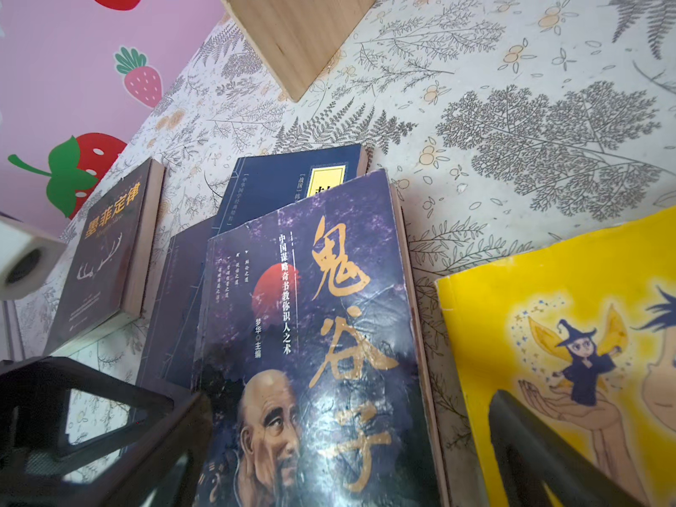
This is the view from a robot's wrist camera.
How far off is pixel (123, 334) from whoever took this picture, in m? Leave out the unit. 0.302
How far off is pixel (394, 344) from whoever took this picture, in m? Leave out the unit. 0.133
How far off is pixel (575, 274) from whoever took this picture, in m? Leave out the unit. 0.122
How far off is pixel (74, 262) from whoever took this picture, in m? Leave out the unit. 0.391
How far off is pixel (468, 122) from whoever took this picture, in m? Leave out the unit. 0.201
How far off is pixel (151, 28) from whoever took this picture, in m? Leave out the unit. 0.540
